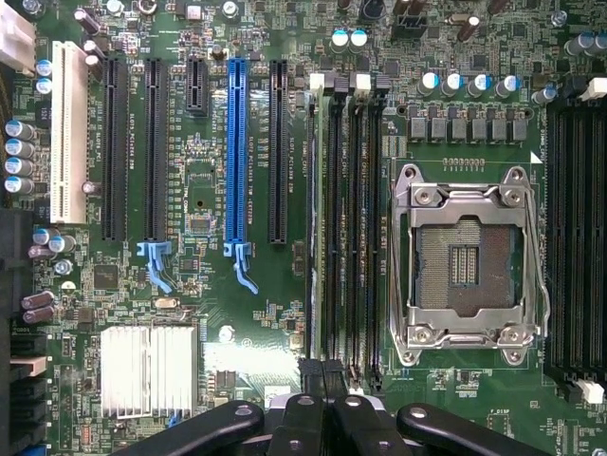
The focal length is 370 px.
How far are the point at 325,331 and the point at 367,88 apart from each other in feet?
0.39

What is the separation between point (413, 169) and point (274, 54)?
0.307 feet

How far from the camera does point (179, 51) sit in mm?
191

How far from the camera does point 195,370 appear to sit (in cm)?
18.8

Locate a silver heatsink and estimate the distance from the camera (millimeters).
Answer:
(147, 370), 181 millimeters

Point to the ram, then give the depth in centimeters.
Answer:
(311, 237), 19.1 centimeters

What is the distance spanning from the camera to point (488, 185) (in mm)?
192

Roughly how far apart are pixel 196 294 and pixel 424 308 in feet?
0.38

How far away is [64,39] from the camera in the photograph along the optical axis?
19.0 centimetres

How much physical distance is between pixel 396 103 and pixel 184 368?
0.562 feet

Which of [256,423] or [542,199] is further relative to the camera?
[542,199]

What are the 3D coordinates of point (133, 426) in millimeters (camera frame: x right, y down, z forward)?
(-87, 100, 190)

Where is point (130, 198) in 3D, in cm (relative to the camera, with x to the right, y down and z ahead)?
(-8.8, -1.8, 19.0)

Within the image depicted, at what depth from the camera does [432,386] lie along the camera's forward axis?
0.19 metres

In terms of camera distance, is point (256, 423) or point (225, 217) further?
point (225, 217)

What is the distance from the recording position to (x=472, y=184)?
19.0 cm

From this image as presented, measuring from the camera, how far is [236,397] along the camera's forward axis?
0.19m

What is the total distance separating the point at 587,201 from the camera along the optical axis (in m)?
0.20
